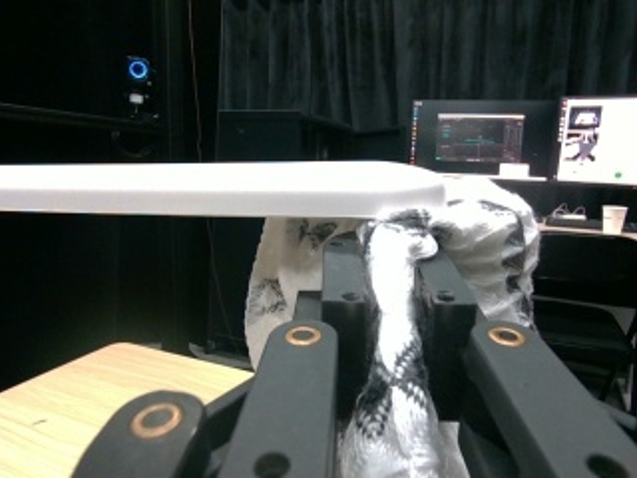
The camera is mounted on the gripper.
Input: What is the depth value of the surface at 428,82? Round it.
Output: 2.2m
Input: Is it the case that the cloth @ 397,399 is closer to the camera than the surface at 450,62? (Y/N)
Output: Y
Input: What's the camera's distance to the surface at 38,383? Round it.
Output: 0.6m
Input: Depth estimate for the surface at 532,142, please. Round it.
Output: 1.8m
